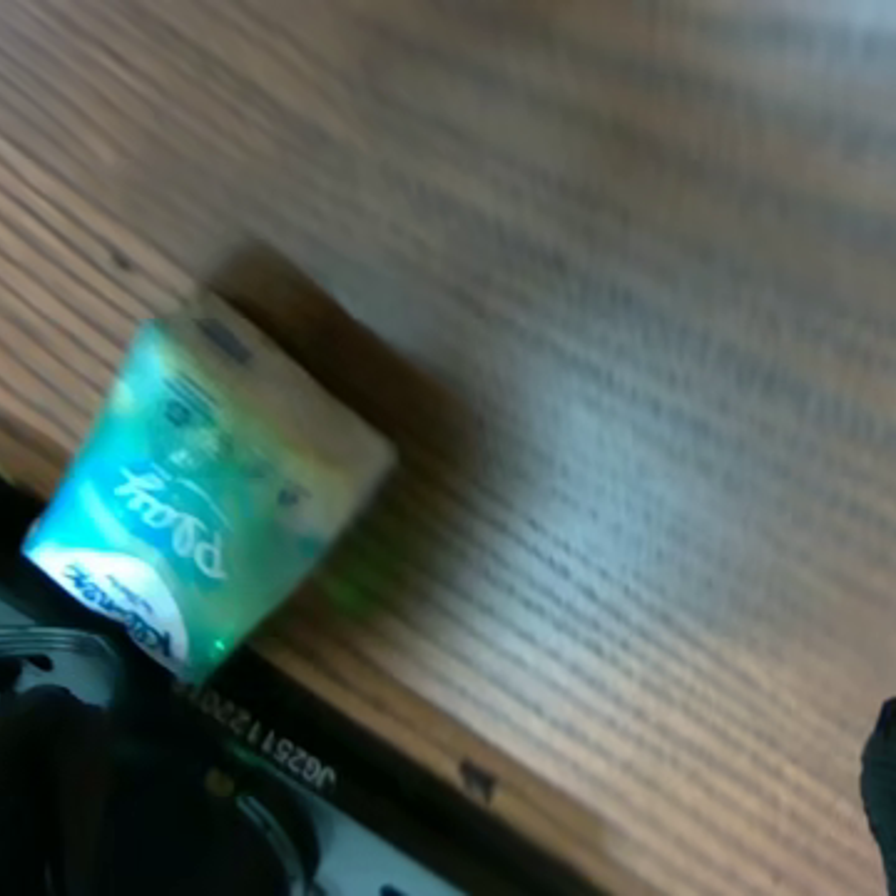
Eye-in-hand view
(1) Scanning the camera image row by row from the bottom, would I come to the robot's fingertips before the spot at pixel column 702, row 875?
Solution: No.
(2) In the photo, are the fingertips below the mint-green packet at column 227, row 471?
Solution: Yes.
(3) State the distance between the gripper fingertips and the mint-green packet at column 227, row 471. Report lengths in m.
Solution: Around 0.077 m.
